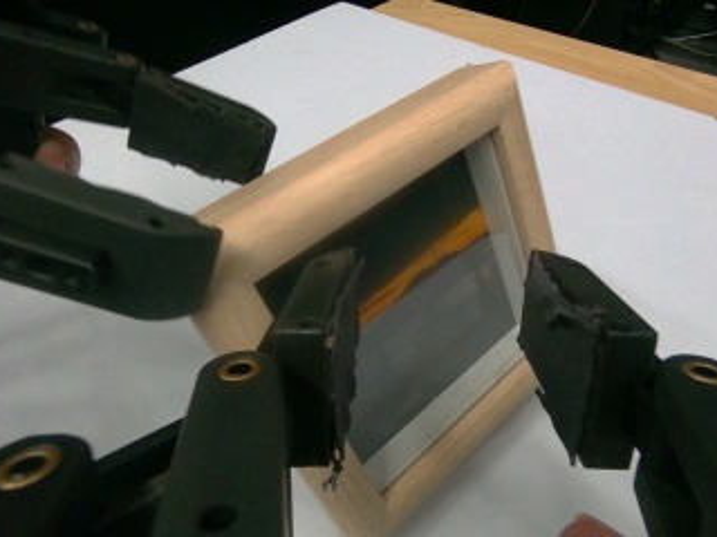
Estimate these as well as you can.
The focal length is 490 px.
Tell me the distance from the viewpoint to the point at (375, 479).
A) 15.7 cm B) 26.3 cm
A
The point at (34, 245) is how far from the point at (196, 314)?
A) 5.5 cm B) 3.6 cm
B
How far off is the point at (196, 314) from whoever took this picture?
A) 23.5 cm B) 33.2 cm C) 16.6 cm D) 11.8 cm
D
